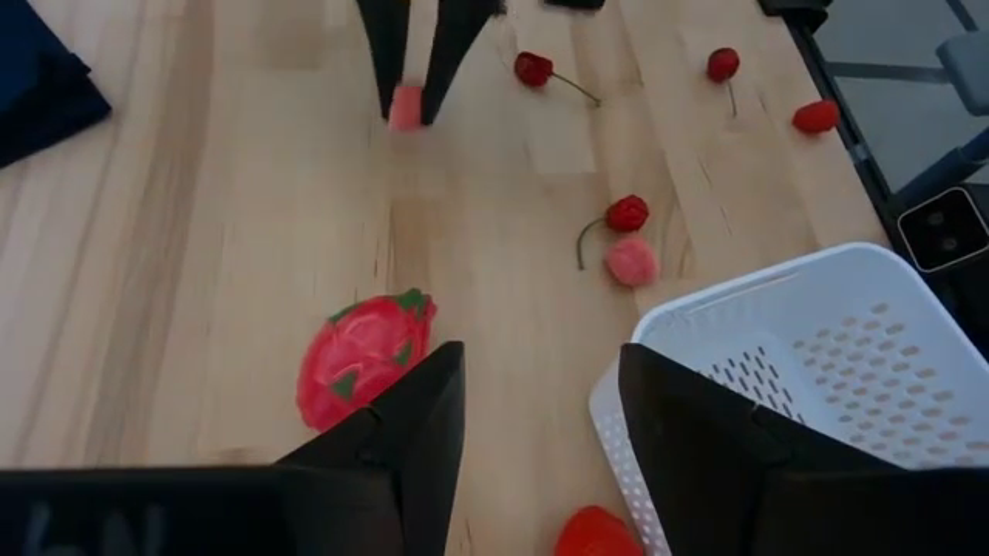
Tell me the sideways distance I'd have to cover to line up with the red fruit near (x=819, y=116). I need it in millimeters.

228 mm to the right.

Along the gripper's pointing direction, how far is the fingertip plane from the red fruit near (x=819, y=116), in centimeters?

Still 29.3 cm.

